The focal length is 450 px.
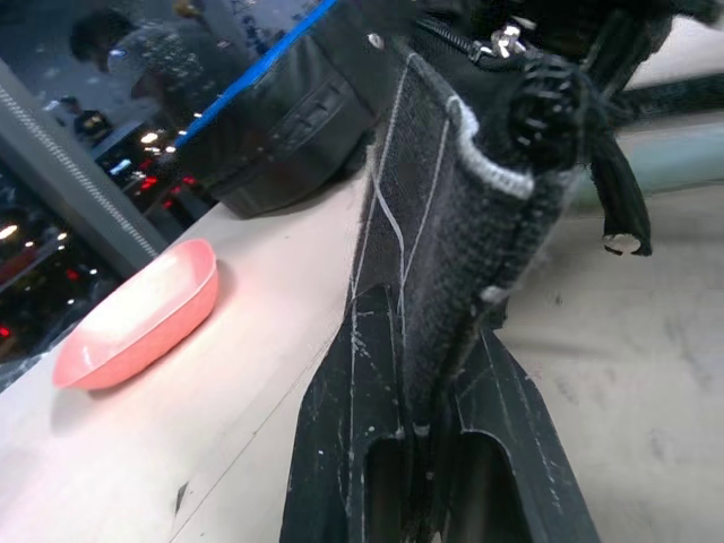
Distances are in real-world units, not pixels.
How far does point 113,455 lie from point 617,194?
30.9 cm

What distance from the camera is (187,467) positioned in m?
0.229

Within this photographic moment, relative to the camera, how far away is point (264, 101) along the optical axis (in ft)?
1.221

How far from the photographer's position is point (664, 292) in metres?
0.158

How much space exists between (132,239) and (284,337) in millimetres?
607

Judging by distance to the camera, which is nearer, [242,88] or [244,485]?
[244,485]

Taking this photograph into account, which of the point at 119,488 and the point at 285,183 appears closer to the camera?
the point at 119,488

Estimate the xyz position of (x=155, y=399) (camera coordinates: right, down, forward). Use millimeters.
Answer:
(-142, 87, 306)

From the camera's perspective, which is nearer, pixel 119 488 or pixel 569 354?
pixel 569 354

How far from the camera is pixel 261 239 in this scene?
44.0cm

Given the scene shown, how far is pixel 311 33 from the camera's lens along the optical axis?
384 millimetres

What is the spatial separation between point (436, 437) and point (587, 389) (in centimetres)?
10.6

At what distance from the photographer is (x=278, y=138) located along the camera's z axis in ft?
1.285

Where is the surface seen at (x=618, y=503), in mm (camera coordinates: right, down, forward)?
(68, 61, 117)

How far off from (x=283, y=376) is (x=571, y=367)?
0.490 feet

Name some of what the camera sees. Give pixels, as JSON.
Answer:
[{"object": "flat black grid pouch", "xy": [442, 215]}]

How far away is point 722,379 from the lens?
127 mm

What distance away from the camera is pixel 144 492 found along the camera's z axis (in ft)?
0.757
